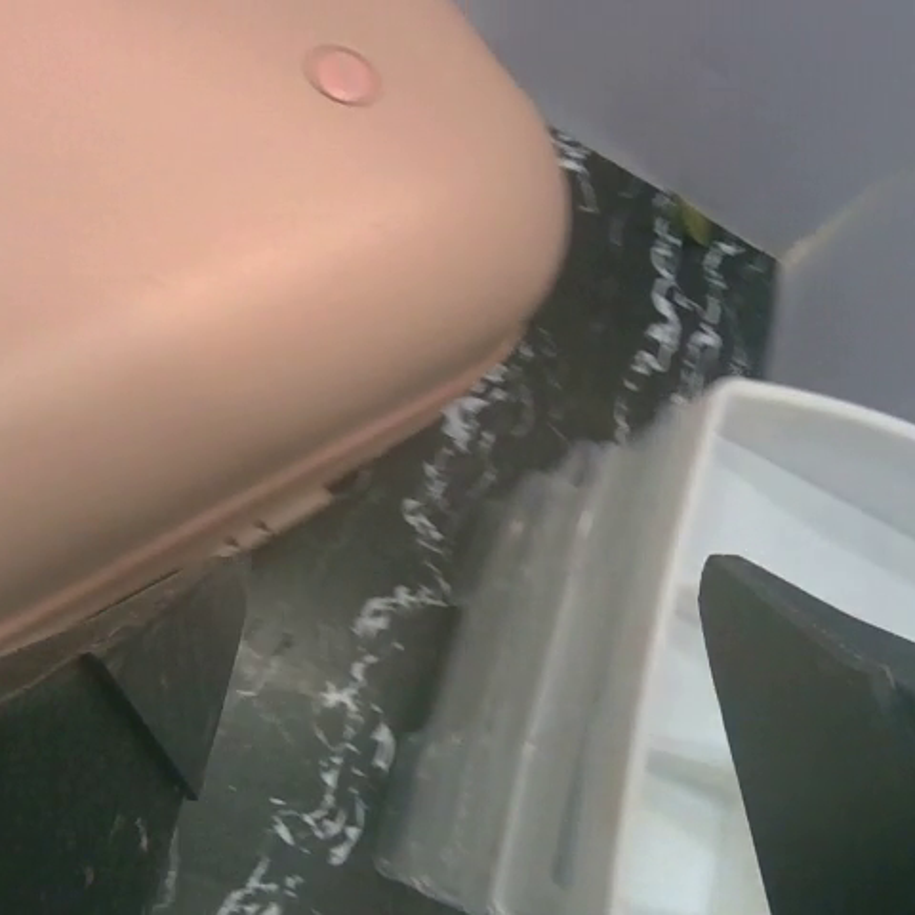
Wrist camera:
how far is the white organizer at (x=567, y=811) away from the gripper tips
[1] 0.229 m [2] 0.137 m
[1]
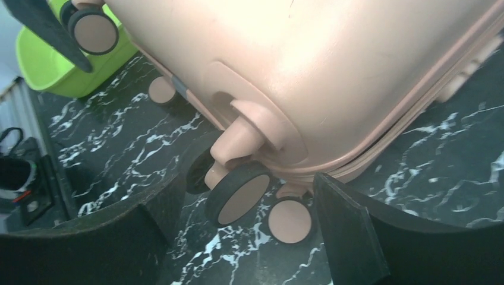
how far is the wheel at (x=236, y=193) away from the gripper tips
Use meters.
0.020 m
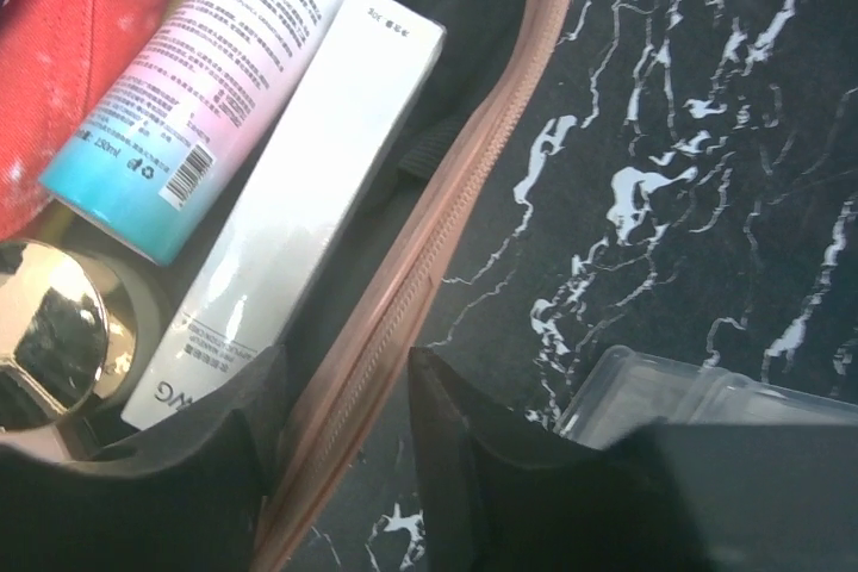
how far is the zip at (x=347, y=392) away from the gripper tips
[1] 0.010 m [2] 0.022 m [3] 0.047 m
[1]
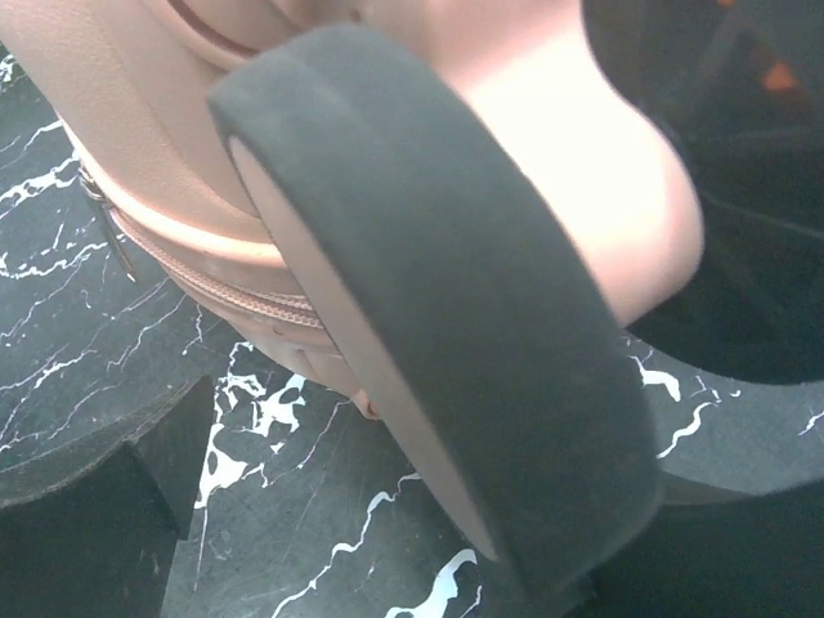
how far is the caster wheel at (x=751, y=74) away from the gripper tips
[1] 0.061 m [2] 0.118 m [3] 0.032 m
[2]
